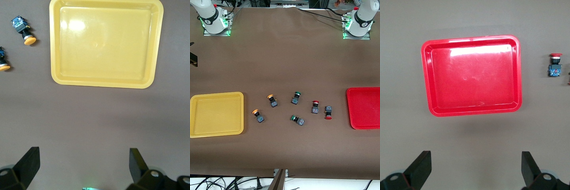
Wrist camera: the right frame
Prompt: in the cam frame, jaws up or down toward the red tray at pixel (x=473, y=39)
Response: up

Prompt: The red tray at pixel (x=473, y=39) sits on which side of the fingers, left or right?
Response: left

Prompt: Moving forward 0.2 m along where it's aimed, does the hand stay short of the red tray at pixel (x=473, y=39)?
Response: Yes.

